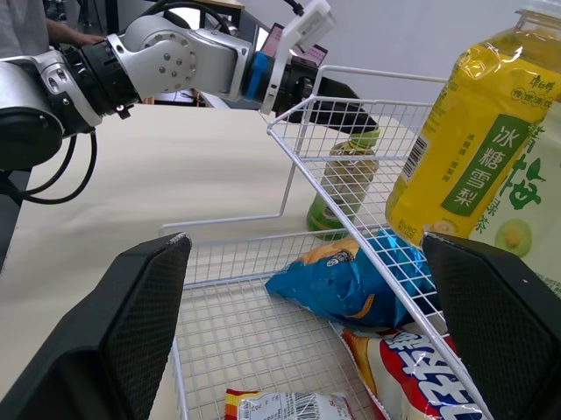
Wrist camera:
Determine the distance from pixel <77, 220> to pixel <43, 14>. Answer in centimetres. Close to 82.2 centimetres.
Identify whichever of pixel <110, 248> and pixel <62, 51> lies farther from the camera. Pixel <110, 248> is farther.
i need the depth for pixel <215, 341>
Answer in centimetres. Roughly 29.0 centimetres from the viewpoint.
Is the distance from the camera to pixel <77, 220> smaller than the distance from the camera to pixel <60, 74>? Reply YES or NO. NO
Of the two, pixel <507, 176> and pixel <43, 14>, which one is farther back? Pixel <43, 14>, it's more distant.
